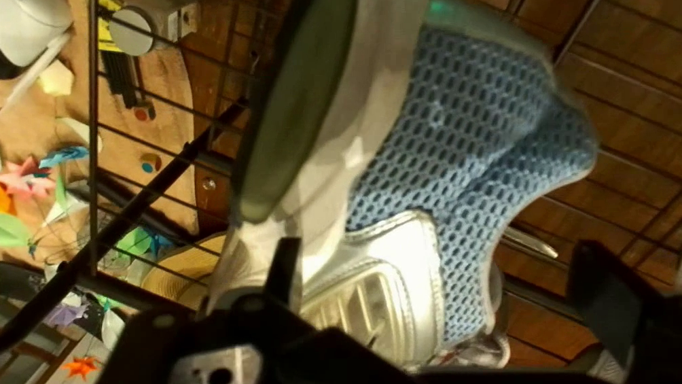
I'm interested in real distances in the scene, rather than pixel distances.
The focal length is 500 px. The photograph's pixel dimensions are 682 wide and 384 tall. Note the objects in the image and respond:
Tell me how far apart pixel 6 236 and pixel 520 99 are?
83.6cm

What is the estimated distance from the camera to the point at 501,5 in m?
0.475

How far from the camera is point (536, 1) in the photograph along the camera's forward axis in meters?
0.465

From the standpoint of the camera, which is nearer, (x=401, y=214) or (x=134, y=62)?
(x=401, y=214)

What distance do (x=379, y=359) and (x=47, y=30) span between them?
0.580 metres

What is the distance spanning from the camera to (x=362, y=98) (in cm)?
14.6

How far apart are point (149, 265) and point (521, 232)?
1.683ft

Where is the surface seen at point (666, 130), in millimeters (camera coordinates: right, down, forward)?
(322, -61, 497)

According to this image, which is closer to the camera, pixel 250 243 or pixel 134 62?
pixel 250 243

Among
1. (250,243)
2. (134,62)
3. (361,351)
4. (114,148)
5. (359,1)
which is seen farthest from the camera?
(114,148)

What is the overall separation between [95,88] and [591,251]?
226mm

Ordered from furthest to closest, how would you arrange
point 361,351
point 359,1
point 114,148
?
point 114,148 > point 359,1 > point 361,351

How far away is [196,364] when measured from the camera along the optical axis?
108 mm

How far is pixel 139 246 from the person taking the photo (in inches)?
28.81

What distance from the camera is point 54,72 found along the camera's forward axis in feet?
1.964

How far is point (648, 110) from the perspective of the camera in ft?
1.610

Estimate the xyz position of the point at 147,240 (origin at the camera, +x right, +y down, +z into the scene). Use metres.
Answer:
(-0.286, 0.073, 0.734)

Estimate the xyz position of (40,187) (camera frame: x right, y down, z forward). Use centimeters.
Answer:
(-42.9, -0.7, 71.1)

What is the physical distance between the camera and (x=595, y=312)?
0.469 ft

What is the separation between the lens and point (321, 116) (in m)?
0.147

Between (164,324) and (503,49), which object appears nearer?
(164,324)

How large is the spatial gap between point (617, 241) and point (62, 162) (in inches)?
28.19

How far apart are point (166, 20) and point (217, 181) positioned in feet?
0.817
